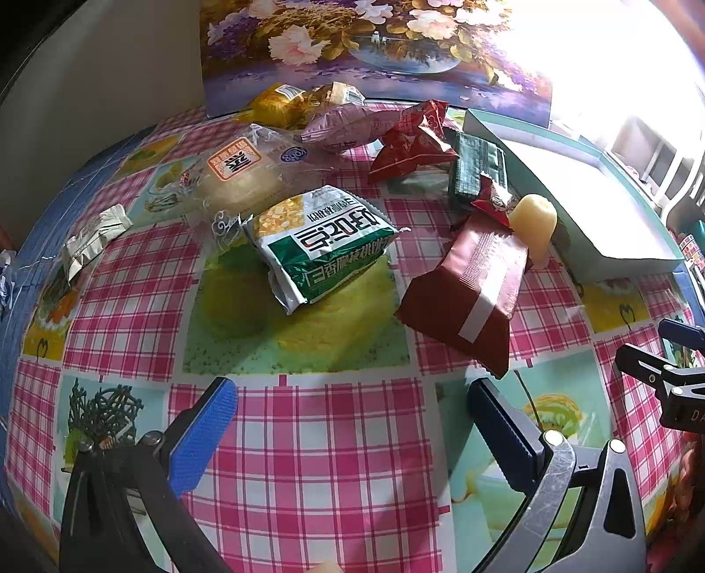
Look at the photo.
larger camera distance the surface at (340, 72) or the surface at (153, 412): the surface at (340, 72)
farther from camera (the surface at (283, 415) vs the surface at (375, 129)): the surface at (375, 129)
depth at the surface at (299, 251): 4.6in
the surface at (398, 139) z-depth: 6.3in
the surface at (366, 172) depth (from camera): 7.9in
